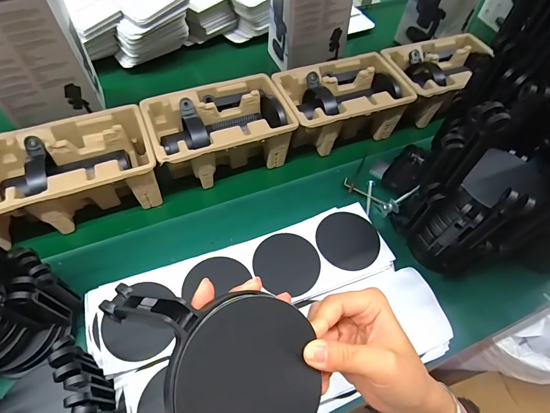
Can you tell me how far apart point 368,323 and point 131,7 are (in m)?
0.782

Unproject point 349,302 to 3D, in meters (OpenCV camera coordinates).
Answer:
(0.054, 0.070, 0.244)

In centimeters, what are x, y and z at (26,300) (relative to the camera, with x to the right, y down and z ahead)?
(-24.8, 9.4, 33.4)

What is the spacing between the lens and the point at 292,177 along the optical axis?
652 mm

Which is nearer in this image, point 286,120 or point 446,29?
point 286,120

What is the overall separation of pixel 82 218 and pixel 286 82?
0.417 m

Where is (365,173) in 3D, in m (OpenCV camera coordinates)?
(0.164, -0.061, 0.606)

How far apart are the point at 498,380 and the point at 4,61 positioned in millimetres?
1102

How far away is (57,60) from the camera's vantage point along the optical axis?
543 mm

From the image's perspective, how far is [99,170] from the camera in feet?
1.511

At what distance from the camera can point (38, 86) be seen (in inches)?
21.98

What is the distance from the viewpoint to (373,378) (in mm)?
222

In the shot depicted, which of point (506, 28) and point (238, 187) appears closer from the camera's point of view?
point (506, 28)

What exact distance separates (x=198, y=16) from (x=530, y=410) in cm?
111.5

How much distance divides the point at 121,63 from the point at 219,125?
1.154 feet

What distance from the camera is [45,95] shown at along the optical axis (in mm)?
577

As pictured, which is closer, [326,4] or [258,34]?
[326,4]

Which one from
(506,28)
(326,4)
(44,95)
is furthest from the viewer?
(326,4)

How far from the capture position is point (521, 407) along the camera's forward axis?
0.701 meters

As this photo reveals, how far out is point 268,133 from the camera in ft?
1.720

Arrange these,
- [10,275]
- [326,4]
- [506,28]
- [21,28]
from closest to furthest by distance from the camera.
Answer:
[10,275], [506,28], [21,28], [326,4]

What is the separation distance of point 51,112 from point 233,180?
34.9 centimetres

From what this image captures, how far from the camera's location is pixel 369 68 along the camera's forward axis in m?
0.624
